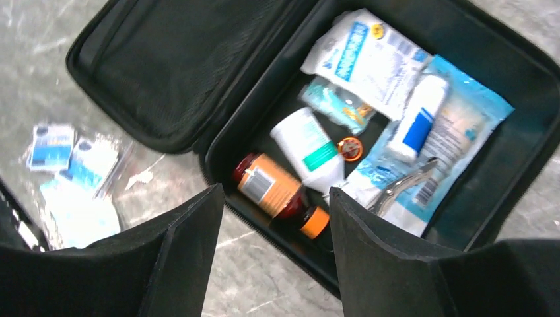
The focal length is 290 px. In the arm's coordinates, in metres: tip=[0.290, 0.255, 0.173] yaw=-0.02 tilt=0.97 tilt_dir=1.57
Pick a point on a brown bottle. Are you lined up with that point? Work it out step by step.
Brown bottle: pixel (267, 184)
Going straight down, the gripper lands at: (284, 189)
Offset right in the picture ~ -0.016 m
Offset up in the picture ~ 0.005 m
Picture right, in the arm's axes = (cos(yaw), sin(yaw)) = (cos(-0.02), sin(-0.02)) = (1.000, -0.020)
Picture up, in the arm's axes = (-sin(yaw), cos(yaw)) = (0.020, 1.000)
Move = offset right * picture right + offset up * picture up = -0.016 * (1.000, -0.020) + 0.005 * (0.020, 1.000) = (-0.016, 0.005) m
Target = tip + move = (0.290, 0.255) + (-0.016, 0.005) = (0.274, 0.260) m
Length of the move = sqrt((-0.016)**2 + 0.005**2) = 0.017 m
Lined up (within 0.02 m)? 0.017 < 0.02, so yes
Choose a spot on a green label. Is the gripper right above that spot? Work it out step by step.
Green label: pixel (325, 152)
Going straight down, the gripper lands at: (284, 189)
Offset right in the picture ~ 0.038 m
Offset up in the picture ~ 0.034 m
Picture right, in the arm's axes = (cos(yaw), sin(yaw)) = (cos(-0.02), sin(-0.02)) = (1.000, -0.020)
Picture up, in the arm's axes = (-sin(yaw), cos(yaw)) = (0.020, 1.000)
Move = offset right * picture right + offset up * picture up = 0.038 * (1.000, -0.020) + 0.034 * (0.020, 1.000) = (0.039, 0.033) m
Target = tip + move = (0.290, 0.255) + (0.039, 0.033) = (0.329, 0.288) m
Length of the move = sqrt(0.039**2 + 0.033**2) = 0.051 m
Lined up (within 0.02 m)? 0.051 >= 0.02, so no
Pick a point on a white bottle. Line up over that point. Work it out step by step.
White bottle: pixel (308, 148)
Going straight down, the gripper lands at: (284, 189)
Offset right in the picture ~ 0.021 m
Offset up in the picture ~ 0.037 m
Picture right, in the arm's axes = (cos(yaw), sin(yaw)) = (cos(-0.02), sin(-0.02)) = (1.000, -0.020)
Picture up, in the arm's axes = (-sin(yaw), cos(yaw)) = (0.020, 1.000)
Move = offset right * picture right + offset up * picture up = 0.021 * (1.000, -0.020) + 0.037 * (0.020, 1.000) = (0.022, 0.037) m
Target = tip + move = (0.290, 0.255) + (0.022, 0.037) = (0.312, 0.292) m
Length of the move = sqrt(0.022**2 + 0.037**2) = 0.043 m
Lined up before moving (within 0.02 m)? 0.043 >= 0.02, so no
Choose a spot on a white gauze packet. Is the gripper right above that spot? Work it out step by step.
White gauze packet: pixel (368, 59)
Going straight down, the gripper lands at: (284, 189)
Offset right in the picture ~ 0.082 m
Offset up in the picture ~ 0.129 m
Picture right, in the arm's axes = (cos(yaw), sin(yaw)) = (cos(-0.02), sin(-0.02)) = (1.000, -0.020)
Picture up, in the arm's axes = (-sin(yaw), cos(yaw)) = (0.020, 1.000)
Move = offset right * picture right + offset up * picture up = 0.082 * (1.000, -0.020) + 0.129 * (0.020, 1.000) = (0.085, 0.127) m
Target = tip + move = (0.290, 0.255) + (0.085, 0.127) = (0.375, 0.382) m
Length of the move = sqrt(0.085**2 + 0.127**2) = 0.153 m
Lined up (within 0.02 m)? 0.153 >= 0.02, so no
